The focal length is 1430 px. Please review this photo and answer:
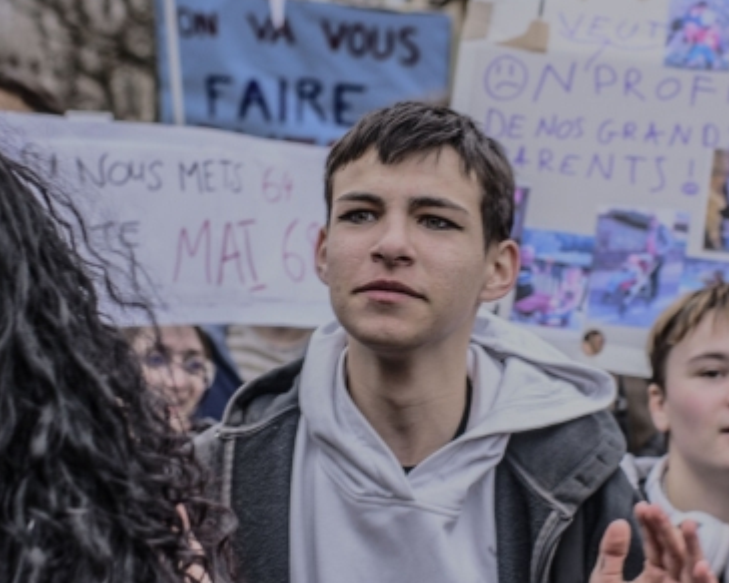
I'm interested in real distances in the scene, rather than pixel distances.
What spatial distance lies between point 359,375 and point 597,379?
436 mm

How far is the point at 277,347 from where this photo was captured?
15.9ft

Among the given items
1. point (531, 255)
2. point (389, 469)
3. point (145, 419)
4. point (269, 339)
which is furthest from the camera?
point (269, 339)

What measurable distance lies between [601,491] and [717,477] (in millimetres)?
926

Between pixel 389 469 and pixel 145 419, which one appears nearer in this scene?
pixel 145 419

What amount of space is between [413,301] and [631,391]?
212cm

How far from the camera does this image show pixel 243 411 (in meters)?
2.57

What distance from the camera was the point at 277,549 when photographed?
7.81ft

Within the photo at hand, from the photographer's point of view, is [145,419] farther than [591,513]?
No

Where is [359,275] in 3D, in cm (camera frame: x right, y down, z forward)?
(-1, -3, 247)

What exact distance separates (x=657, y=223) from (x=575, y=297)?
0.33 metres

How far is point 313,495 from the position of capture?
96.2 inches

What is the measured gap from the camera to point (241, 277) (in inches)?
168

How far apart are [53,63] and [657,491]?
60.2 feet

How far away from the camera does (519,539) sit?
2375 millimetres

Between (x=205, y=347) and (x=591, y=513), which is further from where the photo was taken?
(x=205, y=347)

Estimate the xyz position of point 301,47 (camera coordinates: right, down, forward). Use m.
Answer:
(-0.23, -0.89, 5.22)

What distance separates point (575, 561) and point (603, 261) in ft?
5.41

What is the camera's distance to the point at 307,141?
523cm

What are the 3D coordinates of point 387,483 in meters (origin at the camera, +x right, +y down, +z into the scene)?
(0.04, 0.32, 2.38)

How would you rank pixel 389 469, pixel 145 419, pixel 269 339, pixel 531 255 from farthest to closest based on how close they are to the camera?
pixel 269 339
pixel 531 255
pixel 389 469
pixel 145 419

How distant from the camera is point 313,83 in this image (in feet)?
17.1

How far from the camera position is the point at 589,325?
3.86 m
